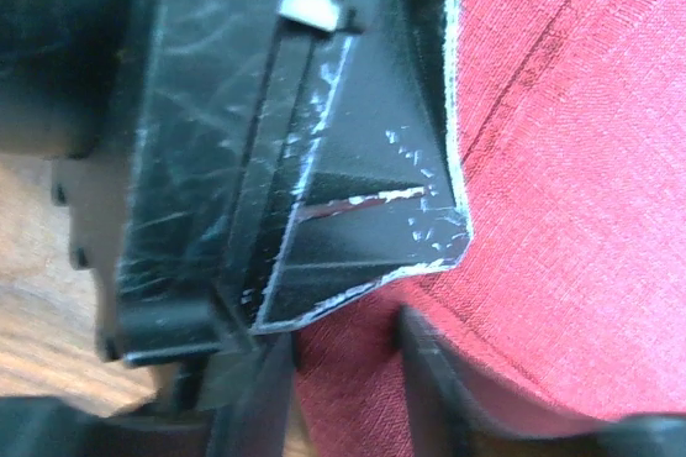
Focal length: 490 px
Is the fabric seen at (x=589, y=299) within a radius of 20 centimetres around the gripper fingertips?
yes
